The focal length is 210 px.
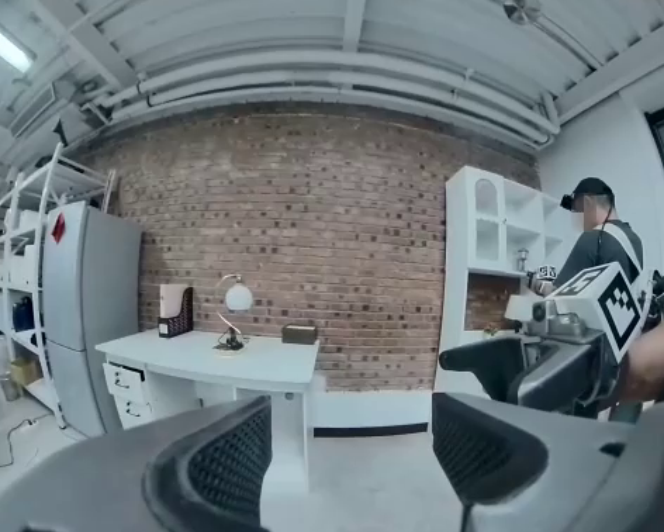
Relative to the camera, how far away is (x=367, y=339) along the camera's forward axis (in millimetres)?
1349

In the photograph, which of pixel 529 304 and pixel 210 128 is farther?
pixel 210 128

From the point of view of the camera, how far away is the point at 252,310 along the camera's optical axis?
136.4 centimetres

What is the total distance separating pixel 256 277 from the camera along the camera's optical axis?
1382 mm

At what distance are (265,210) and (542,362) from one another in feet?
4.97

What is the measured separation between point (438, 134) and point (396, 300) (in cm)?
137.6

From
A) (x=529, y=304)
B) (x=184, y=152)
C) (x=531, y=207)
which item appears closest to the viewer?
(x=529, y=304)

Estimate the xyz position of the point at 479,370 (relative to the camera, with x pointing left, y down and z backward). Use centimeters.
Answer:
(-16.6, 11.5, -18.8)

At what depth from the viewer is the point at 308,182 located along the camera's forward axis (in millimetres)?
1433

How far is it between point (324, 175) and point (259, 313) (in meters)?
1.03

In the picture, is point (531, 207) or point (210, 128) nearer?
point (531, 207)

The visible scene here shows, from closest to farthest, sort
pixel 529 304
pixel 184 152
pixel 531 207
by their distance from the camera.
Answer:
pixel 529 304 < pixel 531 207 < pixel 184 152

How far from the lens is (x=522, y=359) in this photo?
0.16 m

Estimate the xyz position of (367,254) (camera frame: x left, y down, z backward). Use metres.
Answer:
(-0.236, -0.082, -1.395)

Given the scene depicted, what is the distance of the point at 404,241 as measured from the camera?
4.601 feet

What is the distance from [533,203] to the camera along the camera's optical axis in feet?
3.84

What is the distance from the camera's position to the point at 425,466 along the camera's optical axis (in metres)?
0.89

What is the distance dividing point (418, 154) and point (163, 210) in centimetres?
195.5

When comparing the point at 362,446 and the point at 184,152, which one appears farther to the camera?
the point at 184,152

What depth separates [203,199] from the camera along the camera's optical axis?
1426 mm

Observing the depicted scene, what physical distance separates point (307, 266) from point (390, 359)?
2.803 ft

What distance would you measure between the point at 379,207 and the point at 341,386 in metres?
1.26

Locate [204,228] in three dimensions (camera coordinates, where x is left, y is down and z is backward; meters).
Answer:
(0.896, -0.279, -1.409)
